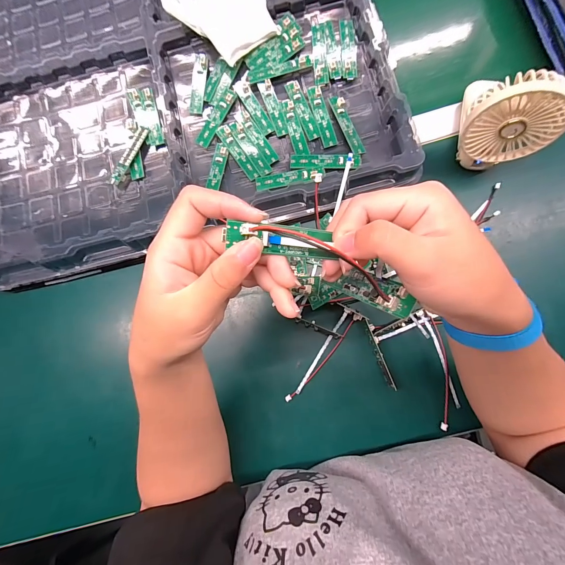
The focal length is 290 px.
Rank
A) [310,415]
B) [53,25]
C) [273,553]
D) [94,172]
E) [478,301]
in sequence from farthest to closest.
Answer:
[53,25] > [94,172] > [310,415] > [273,553] > [478,301]

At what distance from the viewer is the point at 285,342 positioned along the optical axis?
0.359 m

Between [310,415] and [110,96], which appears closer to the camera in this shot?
[310,415]

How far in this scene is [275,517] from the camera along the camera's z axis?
0.231m

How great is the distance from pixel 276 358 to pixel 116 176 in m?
0.306

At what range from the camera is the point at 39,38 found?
0.416 m

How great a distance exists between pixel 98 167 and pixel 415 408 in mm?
495

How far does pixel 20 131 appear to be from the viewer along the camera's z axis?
38.9 cm

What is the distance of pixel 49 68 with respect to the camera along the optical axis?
383mm

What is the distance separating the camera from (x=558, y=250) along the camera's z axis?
0.346 m

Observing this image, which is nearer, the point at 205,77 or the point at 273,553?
the point at 273,553

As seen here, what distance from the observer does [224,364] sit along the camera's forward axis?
0.360 m

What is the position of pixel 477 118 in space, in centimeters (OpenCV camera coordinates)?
(19.3, -16.2, 28.4)

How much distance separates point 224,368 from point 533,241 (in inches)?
16.07

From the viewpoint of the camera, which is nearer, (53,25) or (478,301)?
(478,301)

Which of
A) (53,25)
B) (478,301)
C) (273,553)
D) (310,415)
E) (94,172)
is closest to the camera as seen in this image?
(478,301)

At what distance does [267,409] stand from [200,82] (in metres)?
0.427

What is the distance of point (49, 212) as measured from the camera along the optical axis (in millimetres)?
371

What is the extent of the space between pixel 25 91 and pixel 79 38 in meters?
0.107

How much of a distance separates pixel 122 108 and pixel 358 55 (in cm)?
31.6

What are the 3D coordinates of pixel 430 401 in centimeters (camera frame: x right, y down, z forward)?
(17.0, 13.6, 33.1)

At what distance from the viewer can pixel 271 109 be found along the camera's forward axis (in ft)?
1.205

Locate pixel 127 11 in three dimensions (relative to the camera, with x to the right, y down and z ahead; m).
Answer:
(-0.221, -0.388, 0.412)
